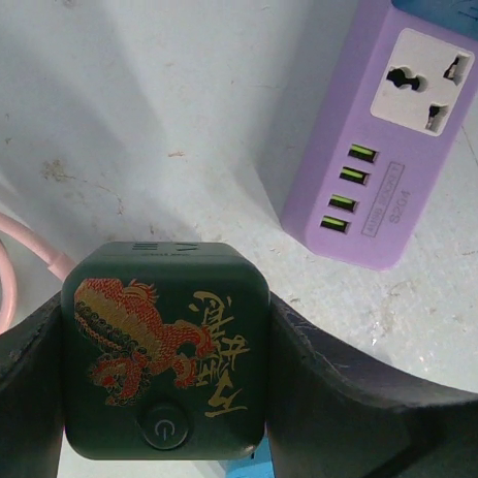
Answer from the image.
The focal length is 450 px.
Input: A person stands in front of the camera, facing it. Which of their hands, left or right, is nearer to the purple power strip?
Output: left
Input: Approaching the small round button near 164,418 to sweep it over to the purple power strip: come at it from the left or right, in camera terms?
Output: left
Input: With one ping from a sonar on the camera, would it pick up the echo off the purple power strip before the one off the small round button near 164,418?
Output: no
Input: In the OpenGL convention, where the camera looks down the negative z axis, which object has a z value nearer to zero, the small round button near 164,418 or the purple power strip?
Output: the small round button
